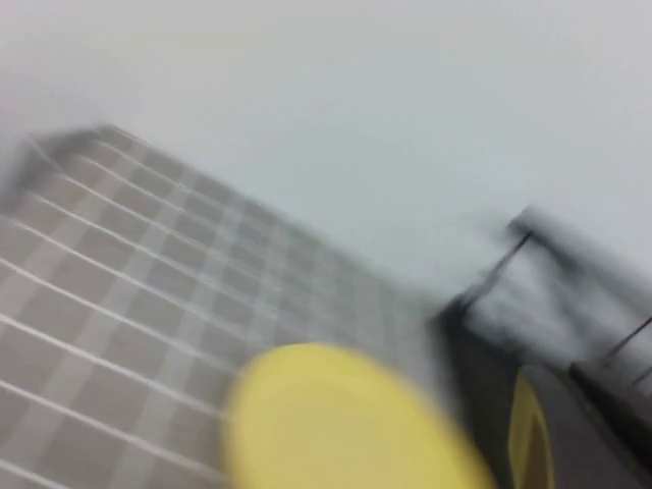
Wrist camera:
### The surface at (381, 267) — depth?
About 636 millimeters.

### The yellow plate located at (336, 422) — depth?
About 418 millimeters.

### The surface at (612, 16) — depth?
About 504 millimeters.

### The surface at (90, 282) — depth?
About 362 millimeters.

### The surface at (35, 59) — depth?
About 546 millimeters.

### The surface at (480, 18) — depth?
About 513 millimeters.

